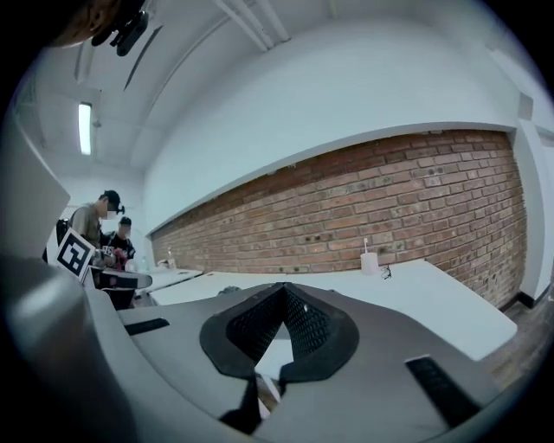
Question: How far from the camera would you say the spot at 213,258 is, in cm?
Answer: That's 115.3 centimetres.

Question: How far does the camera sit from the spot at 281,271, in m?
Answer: Looks like 0.844 metres.

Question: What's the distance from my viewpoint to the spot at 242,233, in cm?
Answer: Roughly 98.1 centimetres.

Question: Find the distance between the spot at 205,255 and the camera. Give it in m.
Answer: 1.211 metres.

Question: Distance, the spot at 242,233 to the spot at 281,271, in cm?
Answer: Straight line: 41.2 centimetres.

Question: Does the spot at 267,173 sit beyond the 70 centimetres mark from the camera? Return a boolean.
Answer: True

